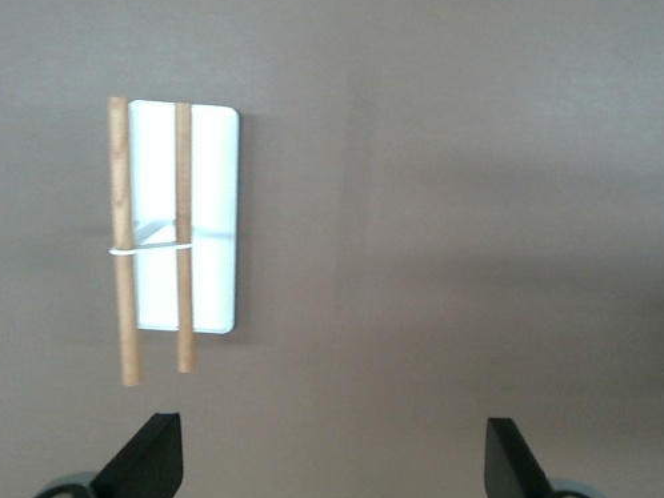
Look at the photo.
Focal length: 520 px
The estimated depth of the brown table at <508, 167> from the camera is 53.2 centimeters.
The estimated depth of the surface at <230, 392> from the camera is 59.6 centimeters.
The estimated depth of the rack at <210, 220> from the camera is 54.6 centimeters.
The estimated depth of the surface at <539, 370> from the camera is 58.5 centimeters.
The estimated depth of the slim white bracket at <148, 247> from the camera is 43.5 centimeters.
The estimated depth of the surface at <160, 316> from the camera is 57.2 centimeters.
